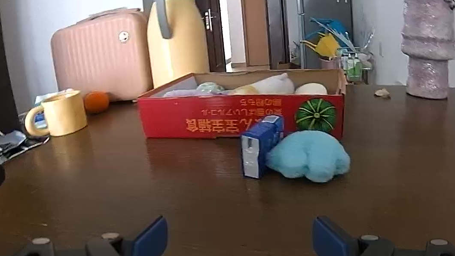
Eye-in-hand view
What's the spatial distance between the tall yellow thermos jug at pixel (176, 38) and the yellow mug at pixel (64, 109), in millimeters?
291

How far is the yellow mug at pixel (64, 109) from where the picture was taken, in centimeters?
60

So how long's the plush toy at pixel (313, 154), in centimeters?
9

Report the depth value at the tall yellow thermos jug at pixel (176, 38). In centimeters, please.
68

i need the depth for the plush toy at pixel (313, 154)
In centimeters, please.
35

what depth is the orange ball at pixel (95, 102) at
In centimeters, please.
73

